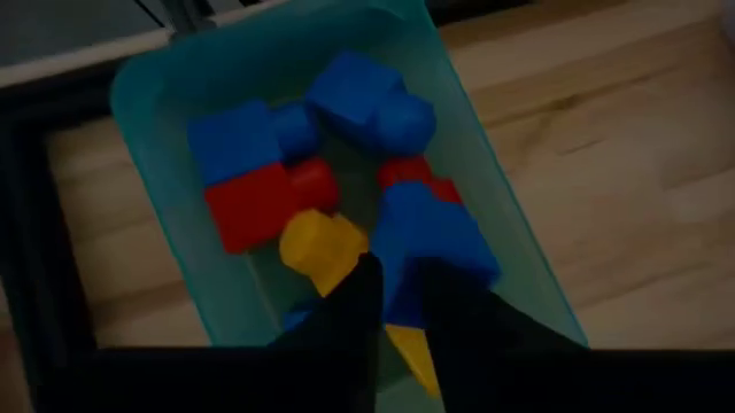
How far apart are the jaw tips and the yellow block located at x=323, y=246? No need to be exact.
2 inches
